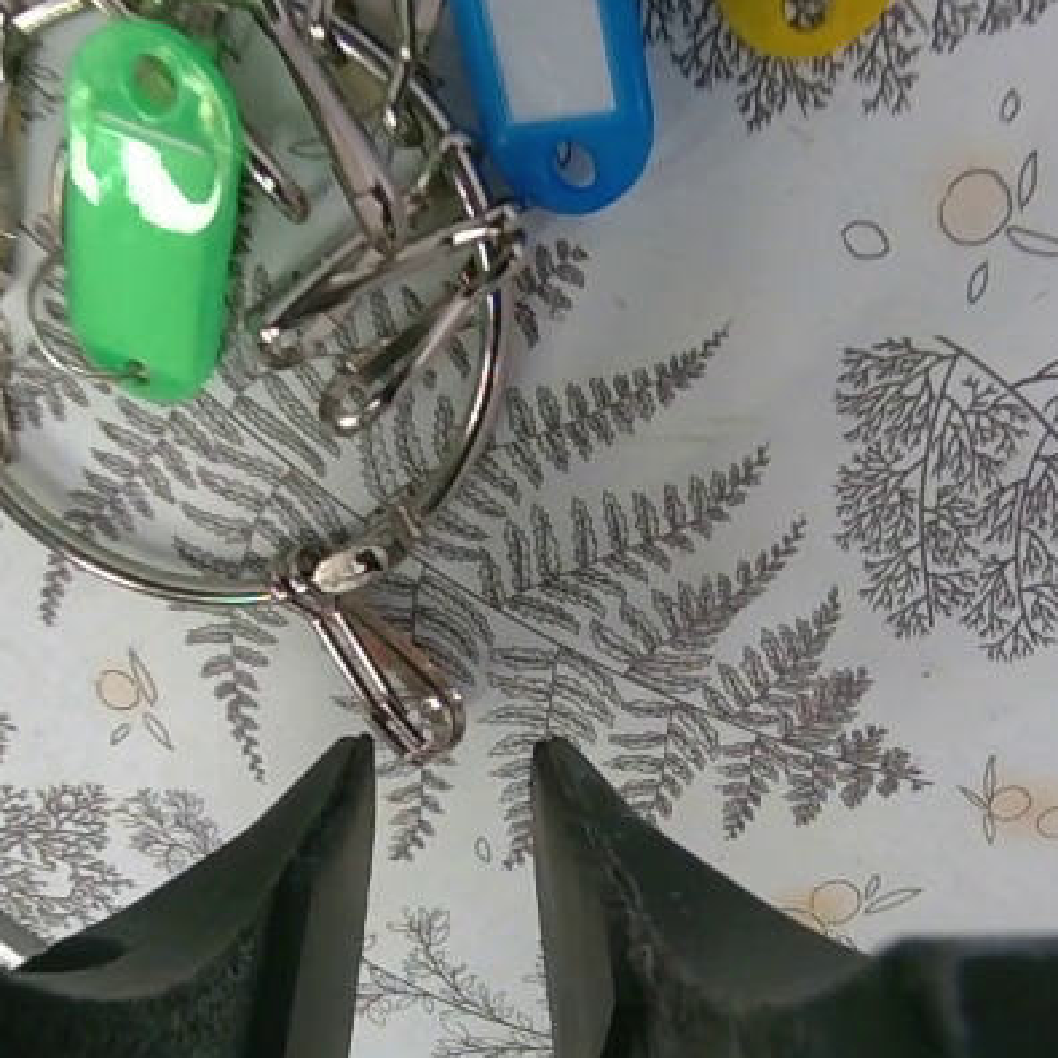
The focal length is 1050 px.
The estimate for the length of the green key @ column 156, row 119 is 0.047 metres.
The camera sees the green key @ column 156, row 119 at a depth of 0.122 metres.
